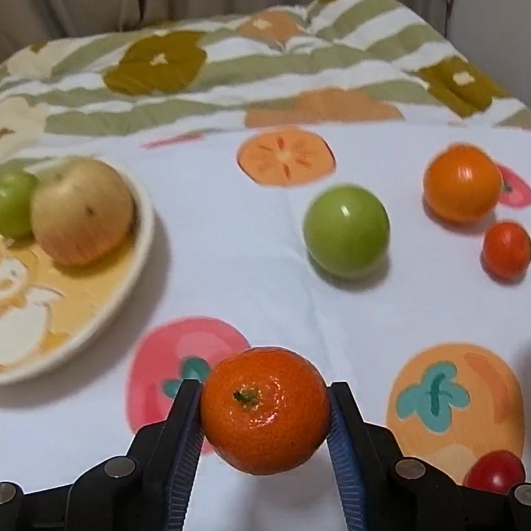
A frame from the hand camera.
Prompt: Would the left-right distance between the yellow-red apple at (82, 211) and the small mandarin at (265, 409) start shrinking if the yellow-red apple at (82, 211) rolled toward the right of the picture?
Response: yes

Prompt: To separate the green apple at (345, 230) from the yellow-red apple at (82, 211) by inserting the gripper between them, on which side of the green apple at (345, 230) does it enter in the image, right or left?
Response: left

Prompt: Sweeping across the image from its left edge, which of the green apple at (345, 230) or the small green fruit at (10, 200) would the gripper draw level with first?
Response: the small green fruit

